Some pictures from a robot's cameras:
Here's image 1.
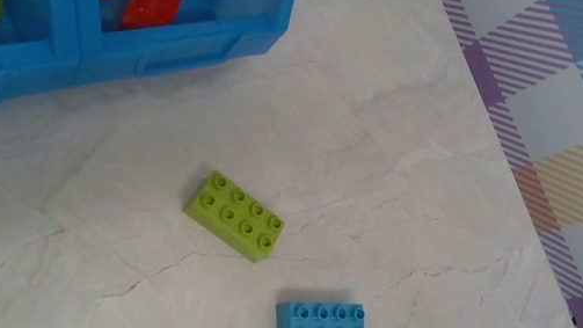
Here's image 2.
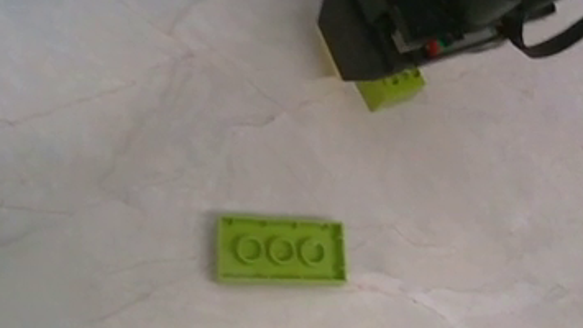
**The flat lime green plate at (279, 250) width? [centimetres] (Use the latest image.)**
3.1 centimetres

